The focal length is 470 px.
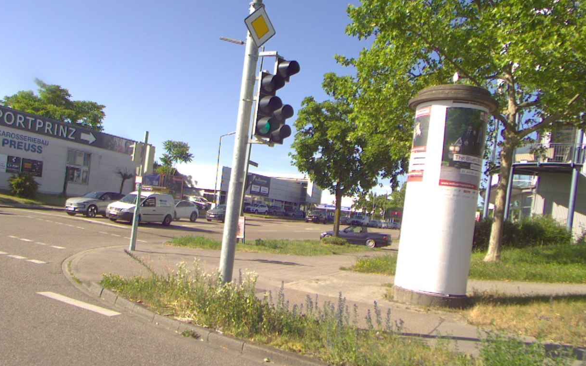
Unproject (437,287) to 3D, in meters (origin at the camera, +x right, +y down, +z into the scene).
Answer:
(2.72, 1.93, 9.27)

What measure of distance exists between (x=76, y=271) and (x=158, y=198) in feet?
56.4

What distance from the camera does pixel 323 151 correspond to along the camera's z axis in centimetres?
2634

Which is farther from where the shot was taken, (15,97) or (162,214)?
(15,97)

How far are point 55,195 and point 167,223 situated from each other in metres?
15.5

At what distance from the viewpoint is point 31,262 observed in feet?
30.5

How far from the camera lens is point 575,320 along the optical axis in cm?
837

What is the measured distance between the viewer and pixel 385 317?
26.4 ft

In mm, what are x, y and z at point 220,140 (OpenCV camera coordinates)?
(-8025, -4425, 51410)

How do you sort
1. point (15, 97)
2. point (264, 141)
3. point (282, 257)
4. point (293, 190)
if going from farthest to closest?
point (293, 190) > point (15, 97) > point (282, 257) > point (264, 141)

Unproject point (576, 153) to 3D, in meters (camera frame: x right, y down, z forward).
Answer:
(15.31, -1.47, 28.04)

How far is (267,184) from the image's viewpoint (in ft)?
243

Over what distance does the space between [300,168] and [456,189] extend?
16.0 m

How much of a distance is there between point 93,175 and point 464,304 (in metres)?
38.8

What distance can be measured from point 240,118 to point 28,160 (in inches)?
1382

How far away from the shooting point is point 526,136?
1562 cm

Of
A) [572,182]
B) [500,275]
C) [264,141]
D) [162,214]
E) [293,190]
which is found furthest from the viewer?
[293,190]

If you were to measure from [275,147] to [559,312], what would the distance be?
611cm

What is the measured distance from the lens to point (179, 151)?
50.9 m

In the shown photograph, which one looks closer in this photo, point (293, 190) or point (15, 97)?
point (15, 97)

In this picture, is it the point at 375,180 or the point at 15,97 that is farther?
the point at 15,97

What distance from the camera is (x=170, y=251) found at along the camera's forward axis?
14.4 meters

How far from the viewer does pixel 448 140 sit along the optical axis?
948cm
